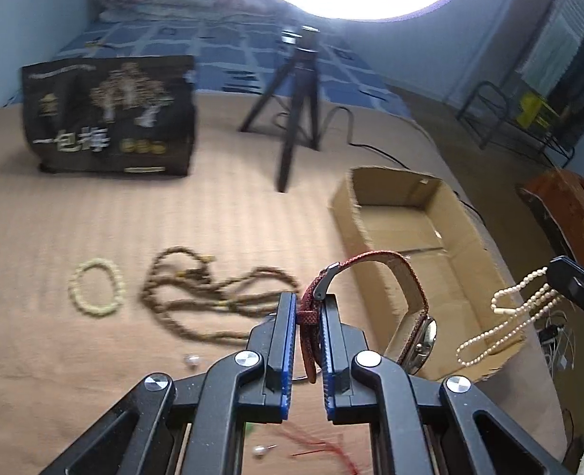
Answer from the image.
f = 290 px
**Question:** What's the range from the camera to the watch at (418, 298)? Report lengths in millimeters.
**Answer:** 118 mm

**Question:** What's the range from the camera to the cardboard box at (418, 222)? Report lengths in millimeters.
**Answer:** 388 mm

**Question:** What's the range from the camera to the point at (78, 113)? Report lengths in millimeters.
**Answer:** 246 mm

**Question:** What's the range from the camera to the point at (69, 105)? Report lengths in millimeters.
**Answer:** 235 mm

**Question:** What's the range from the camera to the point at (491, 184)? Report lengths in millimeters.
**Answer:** 1264 mm

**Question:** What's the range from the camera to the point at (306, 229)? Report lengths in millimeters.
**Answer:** 340 mm

